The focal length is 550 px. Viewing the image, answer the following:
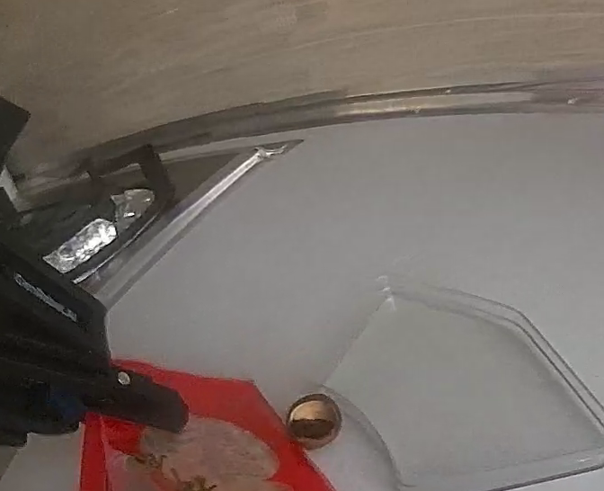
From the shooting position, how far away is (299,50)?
0.611 meters

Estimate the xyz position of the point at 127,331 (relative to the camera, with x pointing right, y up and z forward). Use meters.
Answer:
(-0.125, -0.054, 0.378)

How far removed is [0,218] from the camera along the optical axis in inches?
32.59

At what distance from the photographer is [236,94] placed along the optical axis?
27.23 inches

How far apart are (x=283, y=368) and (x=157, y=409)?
9.0 cm

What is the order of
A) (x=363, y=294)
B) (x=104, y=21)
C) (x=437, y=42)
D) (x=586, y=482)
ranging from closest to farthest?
(x=586, y=482) < (x=363, y=294) < (x=437, y=42) < (x=104, y=21)

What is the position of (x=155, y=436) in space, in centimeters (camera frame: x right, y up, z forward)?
(-6.1, -7.2, 20.7)

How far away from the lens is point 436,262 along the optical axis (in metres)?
0.317

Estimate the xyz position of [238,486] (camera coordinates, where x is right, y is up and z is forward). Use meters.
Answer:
(-0.025, -0.084, 0.185)

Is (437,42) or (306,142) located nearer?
(437,42)

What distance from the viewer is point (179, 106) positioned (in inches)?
29.72

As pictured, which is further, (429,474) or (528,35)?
(528,35)

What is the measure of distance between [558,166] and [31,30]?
85.0cm

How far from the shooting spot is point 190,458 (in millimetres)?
198

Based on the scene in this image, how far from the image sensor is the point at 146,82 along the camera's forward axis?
2.487ft

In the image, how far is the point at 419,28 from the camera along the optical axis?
524 mm

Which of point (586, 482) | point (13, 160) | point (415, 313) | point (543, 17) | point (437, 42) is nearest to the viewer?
point (586, 482)

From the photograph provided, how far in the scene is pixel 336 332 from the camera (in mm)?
291

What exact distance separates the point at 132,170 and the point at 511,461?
0.515 metres

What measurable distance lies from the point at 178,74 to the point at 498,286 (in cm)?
58.1

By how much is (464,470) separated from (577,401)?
0.056 metres

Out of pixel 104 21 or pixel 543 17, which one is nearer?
pixel 543 17

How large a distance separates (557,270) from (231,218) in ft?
0.934
